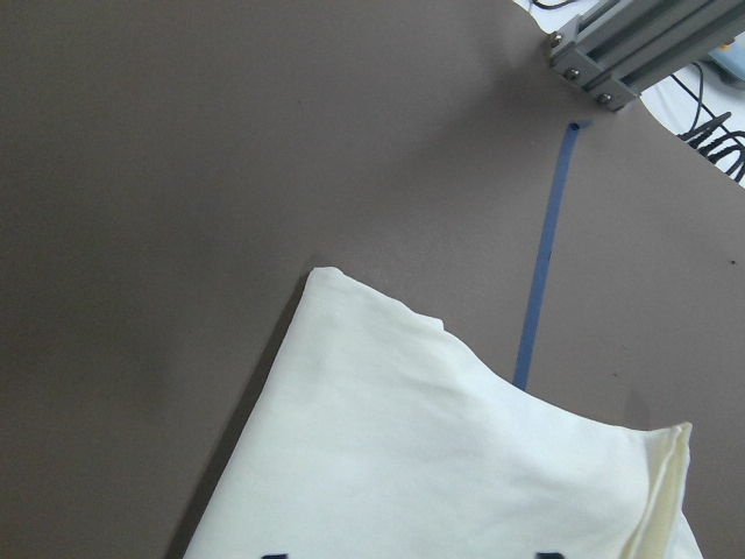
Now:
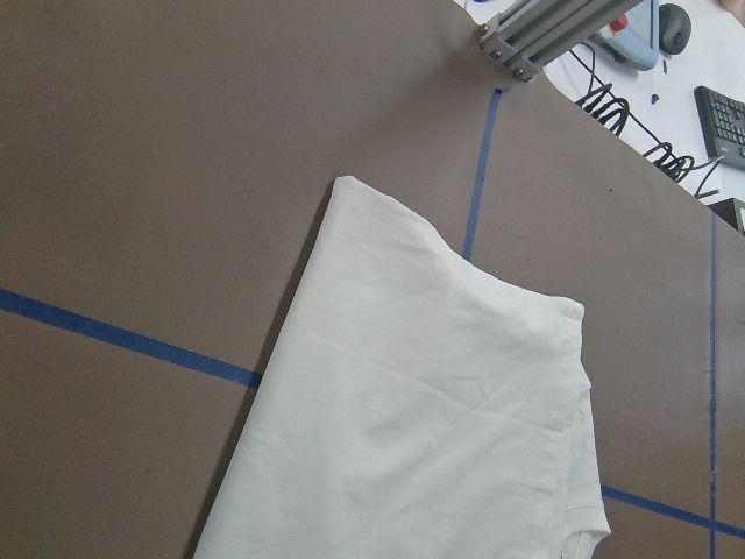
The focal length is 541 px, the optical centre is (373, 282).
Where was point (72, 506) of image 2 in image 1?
out of view
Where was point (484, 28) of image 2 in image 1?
[556, 37]
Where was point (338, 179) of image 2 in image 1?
[313, 274]
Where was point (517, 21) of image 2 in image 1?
[604, 27]
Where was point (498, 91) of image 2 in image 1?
[574, 126]
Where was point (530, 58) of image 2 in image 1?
[622, 79]
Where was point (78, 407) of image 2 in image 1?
out of view
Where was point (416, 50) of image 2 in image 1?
[451, 69]
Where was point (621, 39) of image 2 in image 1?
[731, 54]
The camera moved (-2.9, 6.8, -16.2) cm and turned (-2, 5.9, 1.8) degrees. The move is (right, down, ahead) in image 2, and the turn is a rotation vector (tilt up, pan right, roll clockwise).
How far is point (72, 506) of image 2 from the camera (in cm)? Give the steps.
In image 1: out of view, so can't triangulate
Estimated depth ≈ 28.4 cm
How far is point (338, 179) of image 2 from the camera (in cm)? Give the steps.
In image 1: (313, 274)
Lens distortion: small
Without the rotation = (313, 274) rotated by (2, -5.9, -1.8) degrees = (255, 258)
Parallax in x = 255 - 338 = -83 px
Pixels from centre = 255 - 373 = -118 px
Depth = (focal length · move right - pixels from centre · move ahead) / parallax = (541 · (-2.9) - (-118) · (-16.2)) / (-83) = (-1568.9 - 1911.6) / (-83) = -3480.5 / (-83) = 41.9 cm
